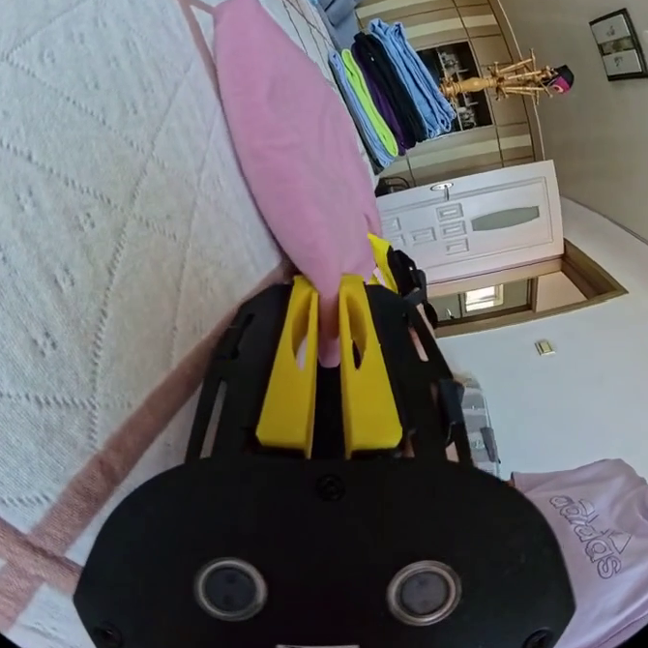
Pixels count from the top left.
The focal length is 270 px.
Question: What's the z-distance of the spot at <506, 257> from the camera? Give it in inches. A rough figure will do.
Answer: 90 in

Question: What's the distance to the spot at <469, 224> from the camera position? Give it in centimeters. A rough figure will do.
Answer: 222 cm

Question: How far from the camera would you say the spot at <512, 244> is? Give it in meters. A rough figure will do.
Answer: 2.20 m

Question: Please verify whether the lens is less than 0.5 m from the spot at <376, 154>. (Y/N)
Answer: N

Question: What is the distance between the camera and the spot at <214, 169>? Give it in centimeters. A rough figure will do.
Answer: 12 cm

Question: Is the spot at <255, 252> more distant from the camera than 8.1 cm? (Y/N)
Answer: Y

